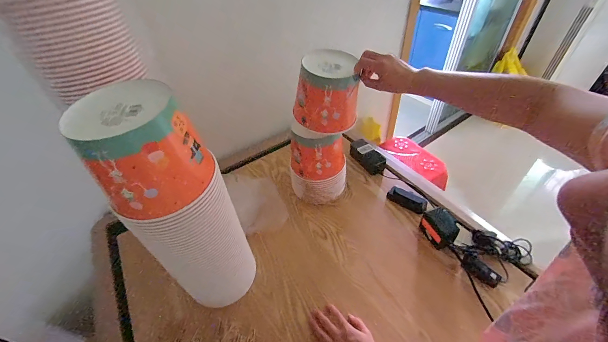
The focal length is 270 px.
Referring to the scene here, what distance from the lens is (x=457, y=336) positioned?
1.820ft

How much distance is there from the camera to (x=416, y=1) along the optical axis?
181.6cm

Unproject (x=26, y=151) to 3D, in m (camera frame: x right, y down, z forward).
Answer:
(-0.676, -0.047, 0.648)

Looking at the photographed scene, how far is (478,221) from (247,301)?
0.63 metres

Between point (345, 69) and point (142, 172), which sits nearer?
point (142, 172)

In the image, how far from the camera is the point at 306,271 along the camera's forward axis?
2.190ft

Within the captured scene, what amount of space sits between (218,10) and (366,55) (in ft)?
2.46

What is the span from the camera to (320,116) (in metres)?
0.60

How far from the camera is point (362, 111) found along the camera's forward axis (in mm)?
1312

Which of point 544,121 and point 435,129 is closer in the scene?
point 544,121

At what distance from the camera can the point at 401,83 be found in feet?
1.73

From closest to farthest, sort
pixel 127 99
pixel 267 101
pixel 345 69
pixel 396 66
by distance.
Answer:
pixel 127 99, pixel 396 66, pixel 345 69, pixel 267 101

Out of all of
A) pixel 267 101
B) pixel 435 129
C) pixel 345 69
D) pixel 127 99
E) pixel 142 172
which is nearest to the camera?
pixel 142 172

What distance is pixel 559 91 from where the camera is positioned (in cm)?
38.0

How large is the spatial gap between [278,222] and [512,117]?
1.858ft

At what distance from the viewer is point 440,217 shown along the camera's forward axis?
2.173ft

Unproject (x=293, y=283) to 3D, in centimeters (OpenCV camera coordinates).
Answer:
(-2.7, 27.0, 65.0)

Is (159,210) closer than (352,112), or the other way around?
(159,210)

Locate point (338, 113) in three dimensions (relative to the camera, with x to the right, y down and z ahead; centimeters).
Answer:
(7.5, -12.8, 60.0)

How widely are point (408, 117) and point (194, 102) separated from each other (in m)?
1.66

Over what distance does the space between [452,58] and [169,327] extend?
245.5 cm

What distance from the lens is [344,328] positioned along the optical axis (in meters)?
0.53

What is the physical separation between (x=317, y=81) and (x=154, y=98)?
1.032 ft
